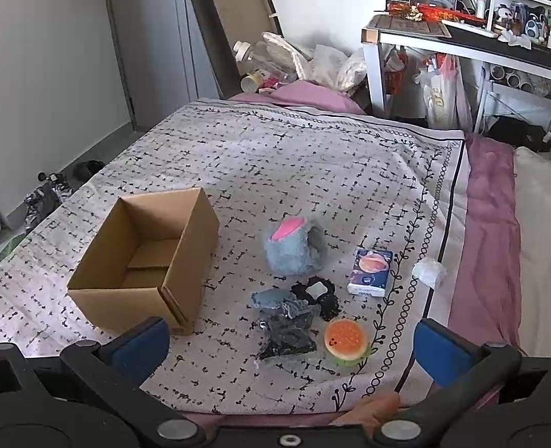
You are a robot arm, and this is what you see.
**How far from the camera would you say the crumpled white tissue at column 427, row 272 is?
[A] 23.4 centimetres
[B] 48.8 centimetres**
B

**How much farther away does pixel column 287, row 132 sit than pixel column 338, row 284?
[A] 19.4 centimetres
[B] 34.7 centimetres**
B

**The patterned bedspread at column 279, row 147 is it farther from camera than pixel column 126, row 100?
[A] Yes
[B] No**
B

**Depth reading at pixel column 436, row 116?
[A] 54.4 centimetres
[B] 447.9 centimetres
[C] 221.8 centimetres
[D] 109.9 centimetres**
D

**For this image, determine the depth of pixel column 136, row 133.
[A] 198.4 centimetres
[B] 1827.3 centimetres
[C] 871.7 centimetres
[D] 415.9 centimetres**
A

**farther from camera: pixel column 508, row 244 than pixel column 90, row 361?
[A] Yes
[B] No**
A

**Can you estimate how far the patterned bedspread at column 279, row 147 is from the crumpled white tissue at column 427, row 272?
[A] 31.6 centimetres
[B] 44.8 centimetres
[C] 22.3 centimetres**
B

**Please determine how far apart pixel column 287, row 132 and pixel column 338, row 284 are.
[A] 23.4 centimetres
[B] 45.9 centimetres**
B

